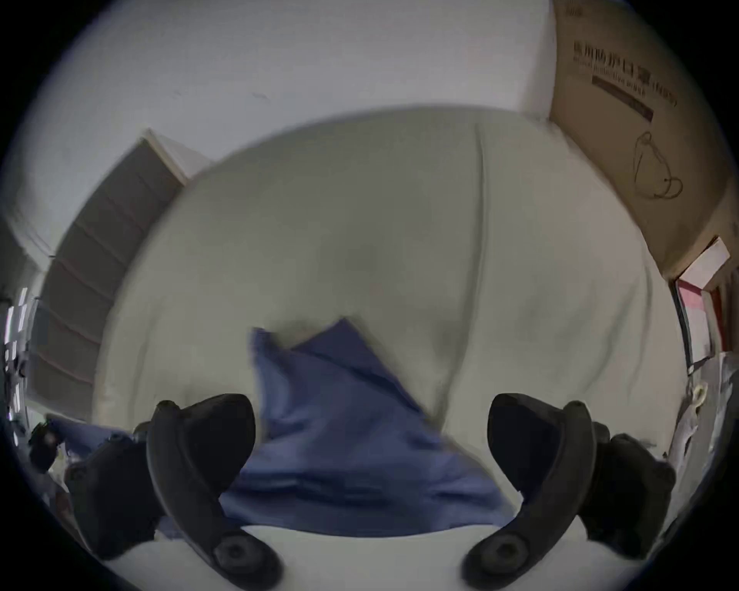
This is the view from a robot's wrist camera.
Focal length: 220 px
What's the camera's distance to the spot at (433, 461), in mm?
~125mm

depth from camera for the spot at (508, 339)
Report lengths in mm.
~150mm

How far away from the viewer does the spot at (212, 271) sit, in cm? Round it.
~26cm

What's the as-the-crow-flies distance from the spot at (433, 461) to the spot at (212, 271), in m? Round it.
~0.34m

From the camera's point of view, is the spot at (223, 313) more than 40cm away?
no

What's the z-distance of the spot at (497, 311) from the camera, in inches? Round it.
~6in

